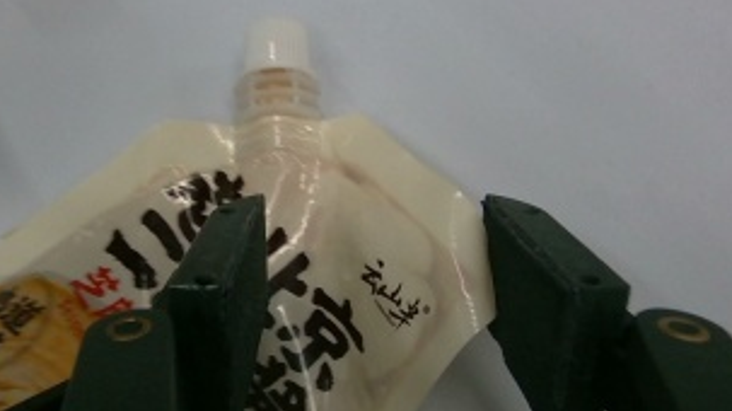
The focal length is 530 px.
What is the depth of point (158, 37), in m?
0.154
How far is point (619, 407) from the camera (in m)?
0.067
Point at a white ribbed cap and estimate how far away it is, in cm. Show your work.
Pixel: (276, 44)
Endpoints: (247, 47), (308, 47)
Size in pixels = 308 - 247 = 61 px
True size ≈ 1.5 cm
Distance from the camera = focal length · true size / size in pixels = 530 · 1.5 / 61 = 13.0 cm
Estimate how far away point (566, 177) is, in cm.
12.8
